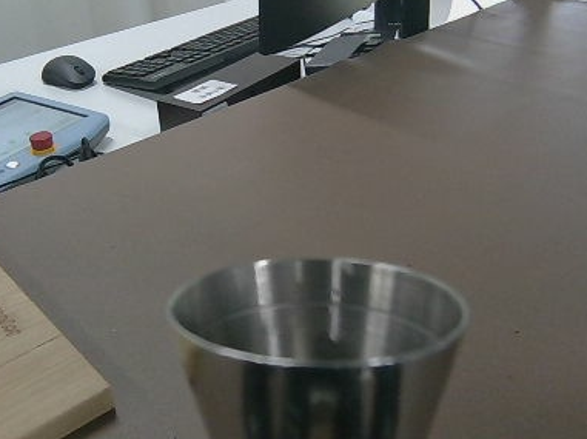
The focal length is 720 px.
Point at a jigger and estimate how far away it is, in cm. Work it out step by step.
Pixel: (278, 367)
Endpoints: (196, 398), (438, 398)
Size in the image = 438 - 196 = 242 px
Physical size ≈ 5.0 cm
Depth = focal length × physical size / size in the image = 720 × 5.0 / 242 = 14.9 cm
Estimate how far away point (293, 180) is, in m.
0.715
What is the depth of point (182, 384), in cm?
43.4
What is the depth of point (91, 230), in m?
0.658
